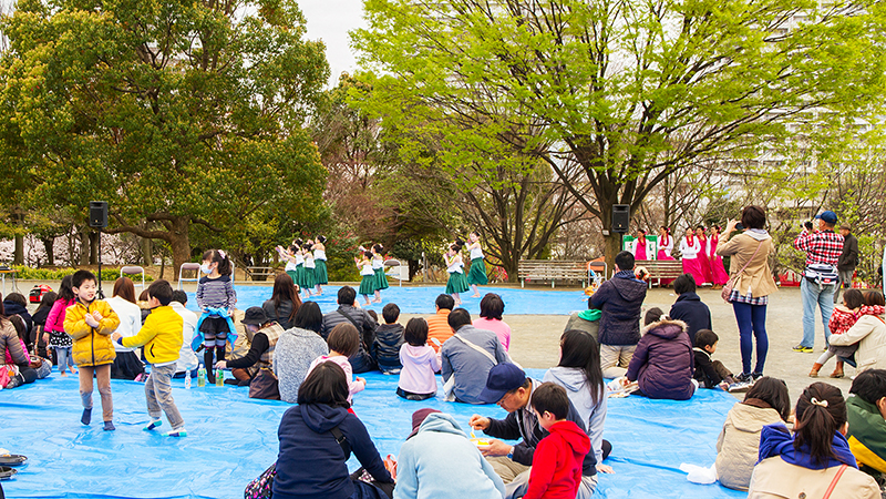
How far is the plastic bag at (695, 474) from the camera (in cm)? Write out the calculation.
Edge pixels: (679, 468), (715, 468)
Actual size ≈ 24.5 cm
Size in pixels = 715 - 679 = 36 px
Focal length ≈ 600 px
Distance = focal length * actual size / size in pixels = 600 * 24.5 / 36 = 408.3 cm
